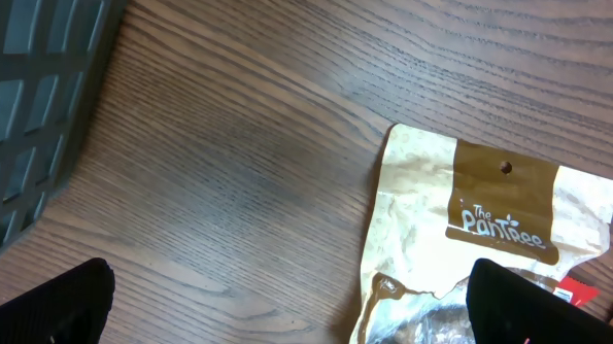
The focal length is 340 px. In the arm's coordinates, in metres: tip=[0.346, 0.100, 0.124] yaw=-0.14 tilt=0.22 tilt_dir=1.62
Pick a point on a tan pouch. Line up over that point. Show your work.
Tan pouch: at (476, 201)
Spot straight below the gripper: (292, 162)
Offset right in the picture ≈ 0.115 m
Offset up in the picture ≈ -0.017 m
Picture right, in the arm's axes = (cos(yaw), sin(yaw)) = (cos(-0.14), sin(-0.14)) = (0.990, -0.140)
Picture up, in the arm's axes = (-sin(yaw), cos(yaw)) = (0.140, 0.990)
Move = offset right × picture right + offset up × picture up = 0.115 × (0.990, -0.140) + (-0.017) × (0.140, 0.990) = (0.111, -0.033) m
New position = tip + move = (0.346, 0.100) + (0.111, -0.033) = (0.457, 0.067) m
Distance to move = √(0.111² + (-0.033)²) = 0.116 m
Lined up to begin with (within 0.02 m)? 0.116 ≥ 0.02, so no
